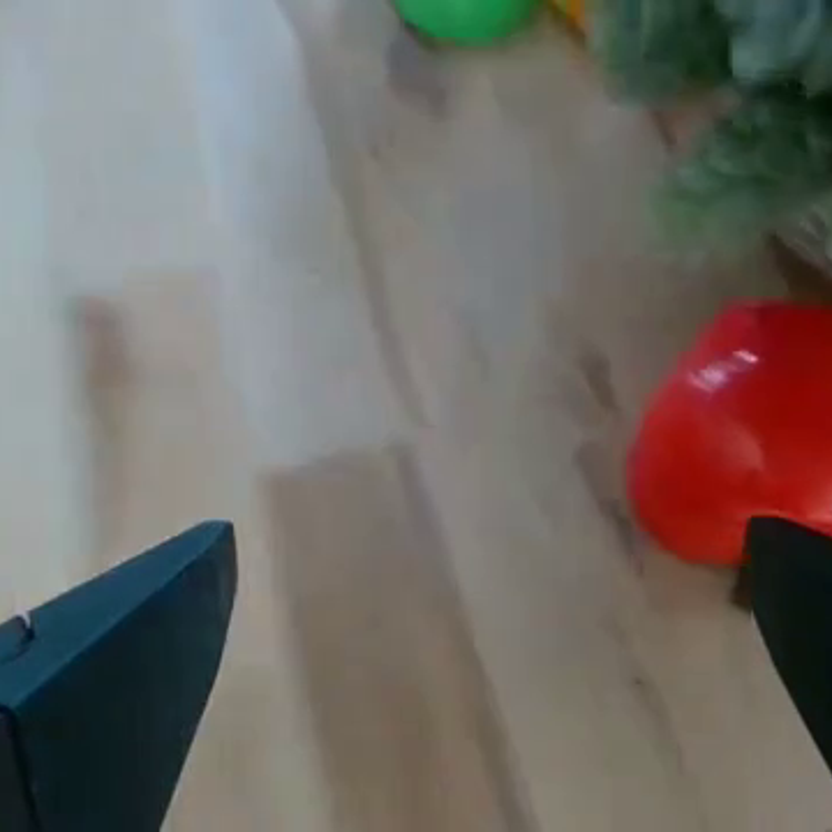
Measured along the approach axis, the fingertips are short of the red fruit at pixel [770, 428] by 1.4 in.
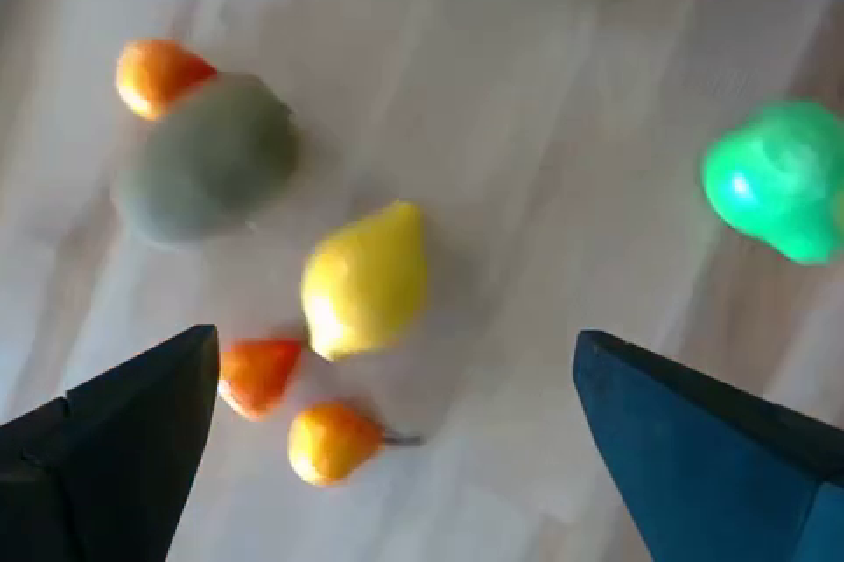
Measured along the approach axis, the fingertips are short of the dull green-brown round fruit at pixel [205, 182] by 3.6 in.
